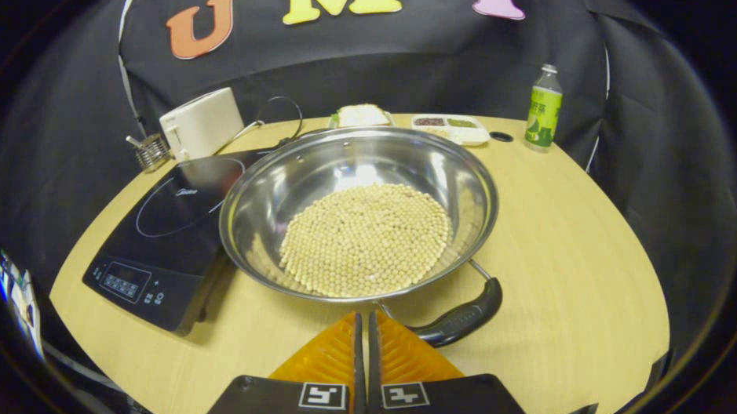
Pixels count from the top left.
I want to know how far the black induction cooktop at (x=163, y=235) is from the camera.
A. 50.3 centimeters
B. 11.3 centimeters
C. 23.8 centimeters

C

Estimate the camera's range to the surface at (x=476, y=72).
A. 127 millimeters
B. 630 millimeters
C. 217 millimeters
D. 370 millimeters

B

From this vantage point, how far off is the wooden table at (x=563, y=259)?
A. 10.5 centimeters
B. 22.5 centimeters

B

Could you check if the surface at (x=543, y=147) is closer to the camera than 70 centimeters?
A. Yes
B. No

A

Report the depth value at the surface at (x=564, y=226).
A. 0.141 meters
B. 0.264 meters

B

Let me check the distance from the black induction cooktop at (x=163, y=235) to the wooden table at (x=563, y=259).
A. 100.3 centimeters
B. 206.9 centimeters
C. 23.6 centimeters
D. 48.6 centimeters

D

